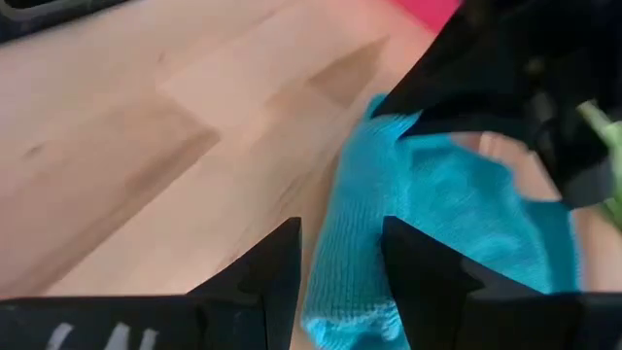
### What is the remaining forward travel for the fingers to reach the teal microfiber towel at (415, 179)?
0.061 m

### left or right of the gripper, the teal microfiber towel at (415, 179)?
Right

